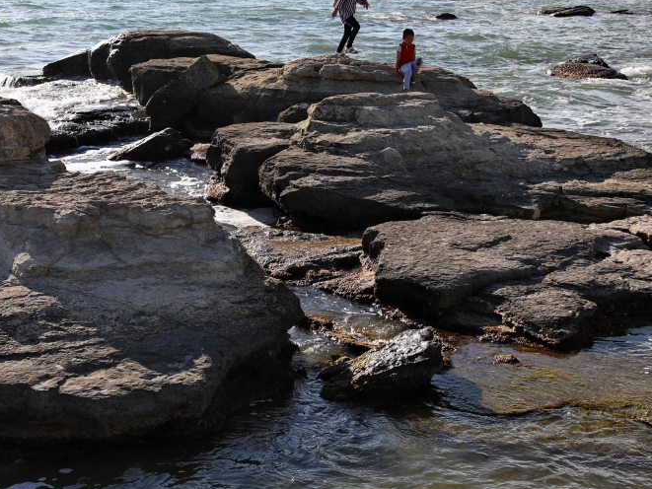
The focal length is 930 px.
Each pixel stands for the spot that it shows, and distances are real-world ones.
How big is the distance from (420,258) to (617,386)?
1.93 m

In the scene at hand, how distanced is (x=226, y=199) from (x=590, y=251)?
13.7ft

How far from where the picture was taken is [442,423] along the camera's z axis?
5485 mm

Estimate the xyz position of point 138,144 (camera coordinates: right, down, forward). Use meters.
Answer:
(-2.45, -1.31, 12.19)

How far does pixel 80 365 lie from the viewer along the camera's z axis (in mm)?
5041

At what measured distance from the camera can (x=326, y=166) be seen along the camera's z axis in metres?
9.43

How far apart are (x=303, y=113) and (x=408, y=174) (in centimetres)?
265

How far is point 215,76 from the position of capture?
13644 millimetres

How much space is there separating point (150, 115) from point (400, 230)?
6666 millimetres

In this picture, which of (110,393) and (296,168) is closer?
(110,393)

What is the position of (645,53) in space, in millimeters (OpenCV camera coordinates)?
(8077, -4823, 23933)

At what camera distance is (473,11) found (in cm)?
3661

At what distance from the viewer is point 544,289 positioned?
7002mm

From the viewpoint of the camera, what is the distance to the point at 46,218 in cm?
606

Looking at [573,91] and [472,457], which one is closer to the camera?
[472,457]

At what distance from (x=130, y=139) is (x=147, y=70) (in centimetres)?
134

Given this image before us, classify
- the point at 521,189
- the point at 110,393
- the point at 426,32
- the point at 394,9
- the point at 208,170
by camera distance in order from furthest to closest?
the point at 394,9, the point at 426,32, the point at 208,170, the point at 521,189, the point at 110,393

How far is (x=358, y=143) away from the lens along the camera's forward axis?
9823 mm

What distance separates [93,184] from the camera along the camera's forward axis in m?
6.62

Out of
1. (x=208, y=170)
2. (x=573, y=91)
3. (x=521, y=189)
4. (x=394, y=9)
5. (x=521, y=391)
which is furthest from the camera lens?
(x=394, y=9)

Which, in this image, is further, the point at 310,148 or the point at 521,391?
the point at 310,148

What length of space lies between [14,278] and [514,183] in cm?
544

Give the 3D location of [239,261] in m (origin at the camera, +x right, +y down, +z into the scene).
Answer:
(-0.58, 0.12, 6.22)
